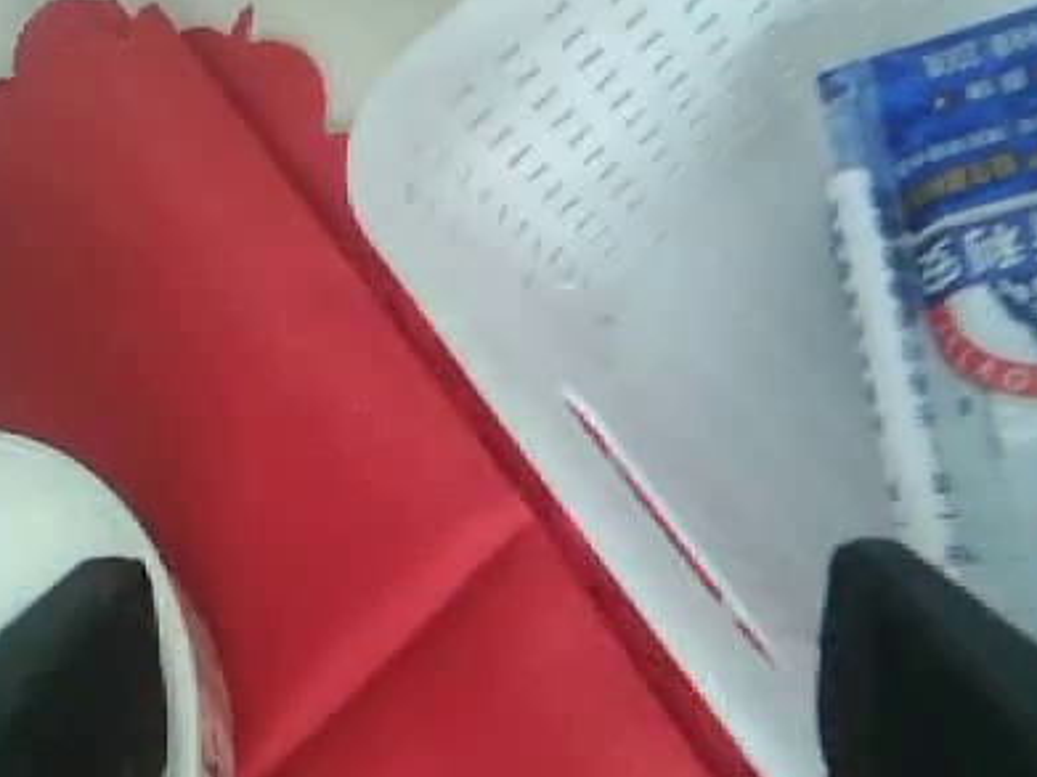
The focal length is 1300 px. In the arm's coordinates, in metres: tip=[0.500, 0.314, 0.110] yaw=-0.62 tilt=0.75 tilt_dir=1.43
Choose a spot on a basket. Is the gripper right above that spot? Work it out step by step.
Basket: at (587, 173)
Spot straight below the gripper: (639, 657)
Offset right in the picture: about -0.022 m
Offset up in the picture: about 0.089 m
Picture right, in the arm's axes = (cos(yaw), sin(yaw)) = (cos(-0.62), sin(-0.62)) = (0.814, -0.581)
Picture up, in the arm's axes = (-sin(yaw), cos(yaw)) = (0.581, 0.814)
Move = offset right * picture right + offset up * picture up = -0.022 * (0.814, -0.581) + 0.089 * (0.581, 0.814) = (0.034, 0.085) m
Target = tip + move = (0.500, 0.314) + (0.034, 0.085) = (0.534, 0.399) m
Length of the move = sqrt(0.034^2 + 0.085^2) = 0.092 m
Lined up (within 0.02 m)? 0.092 >= 0.02, so no
